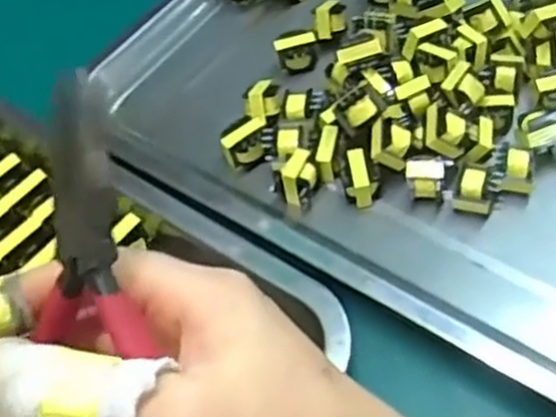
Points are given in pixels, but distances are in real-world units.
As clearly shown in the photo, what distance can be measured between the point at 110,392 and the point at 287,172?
0.21m

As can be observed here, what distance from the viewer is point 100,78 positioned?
449 millimetres

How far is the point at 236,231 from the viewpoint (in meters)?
0.38

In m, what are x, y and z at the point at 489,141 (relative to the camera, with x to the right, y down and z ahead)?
(0.110, -0.034, 0.380)

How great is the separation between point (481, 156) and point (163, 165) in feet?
0.56

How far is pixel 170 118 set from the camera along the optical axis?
45.4 cm

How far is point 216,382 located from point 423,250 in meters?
0.21

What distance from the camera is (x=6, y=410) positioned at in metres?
0.19

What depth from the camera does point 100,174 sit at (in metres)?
0.21

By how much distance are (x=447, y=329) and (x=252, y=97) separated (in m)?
0.17

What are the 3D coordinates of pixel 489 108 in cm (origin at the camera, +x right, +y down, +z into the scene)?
(11.5, -5.4, 39.5)

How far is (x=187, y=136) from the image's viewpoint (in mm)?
447

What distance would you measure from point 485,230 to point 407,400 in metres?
0.09

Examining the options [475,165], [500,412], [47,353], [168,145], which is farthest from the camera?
[168,145]

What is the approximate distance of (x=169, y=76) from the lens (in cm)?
47.0

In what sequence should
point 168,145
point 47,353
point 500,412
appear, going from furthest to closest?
1. point 168,145
2. point 500,412
3. point 47,353

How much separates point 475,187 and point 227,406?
0.716 ft

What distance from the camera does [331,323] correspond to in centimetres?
34.7

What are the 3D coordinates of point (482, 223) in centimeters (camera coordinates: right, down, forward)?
(10.5, 0.8, 37.8)

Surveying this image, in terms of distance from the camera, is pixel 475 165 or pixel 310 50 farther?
pixel 310 50

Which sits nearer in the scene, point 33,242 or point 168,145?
point 33,242

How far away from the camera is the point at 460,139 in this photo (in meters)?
0.38
